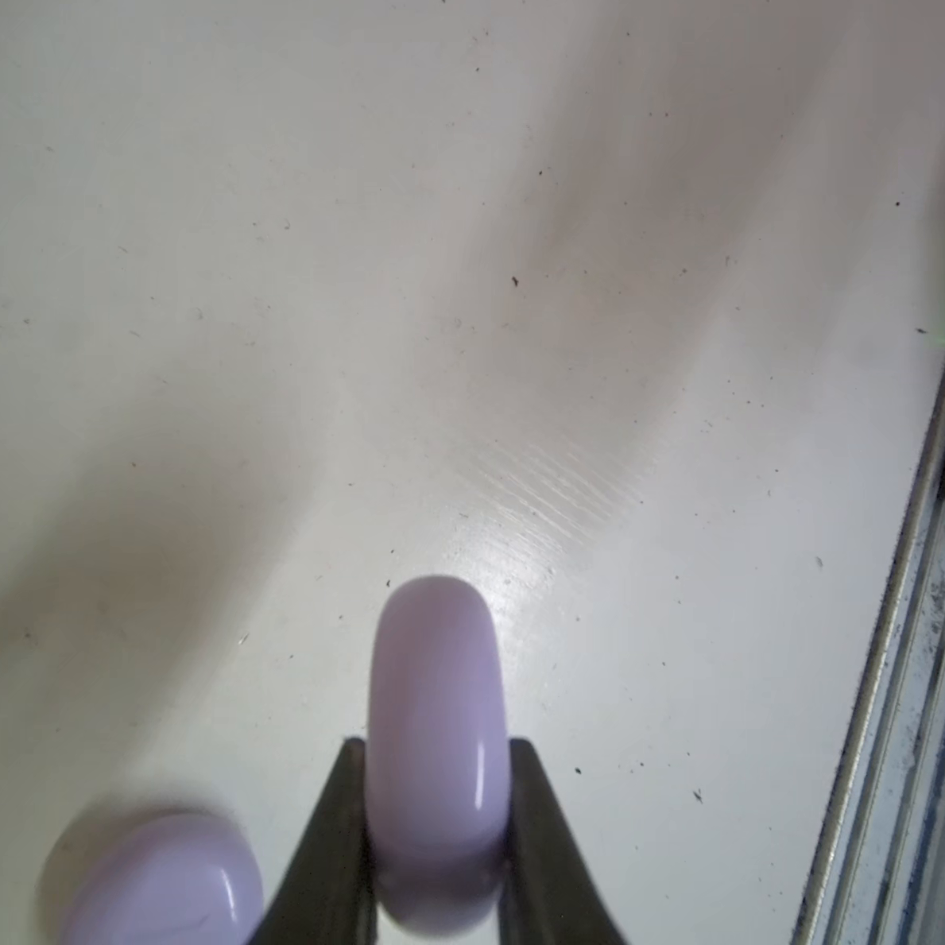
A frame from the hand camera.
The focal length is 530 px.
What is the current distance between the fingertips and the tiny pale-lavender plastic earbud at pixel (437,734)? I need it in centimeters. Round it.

3

